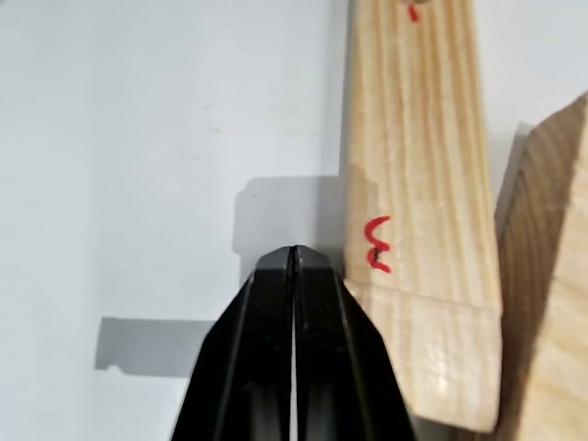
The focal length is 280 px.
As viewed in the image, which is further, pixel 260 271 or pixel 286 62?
pixel 286 62

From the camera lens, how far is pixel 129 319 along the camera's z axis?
105 millimetres

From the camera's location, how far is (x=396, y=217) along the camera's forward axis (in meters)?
0.091

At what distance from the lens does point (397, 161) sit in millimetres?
94

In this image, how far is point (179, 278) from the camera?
10.6 cm

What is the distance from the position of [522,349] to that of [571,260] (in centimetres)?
2.8

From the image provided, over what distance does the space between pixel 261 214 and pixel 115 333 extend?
0.071 metres

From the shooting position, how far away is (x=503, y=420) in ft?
0.250

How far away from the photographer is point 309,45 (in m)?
0.112

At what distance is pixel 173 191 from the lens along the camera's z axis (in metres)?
0.110

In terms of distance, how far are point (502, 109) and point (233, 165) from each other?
0.103 metres

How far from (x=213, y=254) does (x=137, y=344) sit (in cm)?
4.4

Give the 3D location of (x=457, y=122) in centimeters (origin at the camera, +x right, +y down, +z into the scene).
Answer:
(5.5, -3.8, 9.4)

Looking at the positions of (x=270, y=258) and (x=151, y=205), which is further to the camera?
(x=151, y=205)

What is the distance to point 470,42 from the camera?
0.320 ft

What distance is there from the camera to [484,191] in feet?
0.295

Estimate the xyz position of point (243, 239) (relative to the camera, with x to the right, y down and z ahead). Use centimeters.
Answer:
(-1.9, 0.1, 10.6)

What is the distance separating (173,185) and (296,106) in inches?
2.27

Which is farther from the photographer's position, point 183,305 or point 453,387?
point 183,305

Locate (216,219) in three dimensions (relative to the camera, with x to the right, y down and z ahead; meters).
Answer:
(-0.030, -0.007, 0.108)

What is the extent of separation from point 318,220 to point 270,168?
28mm
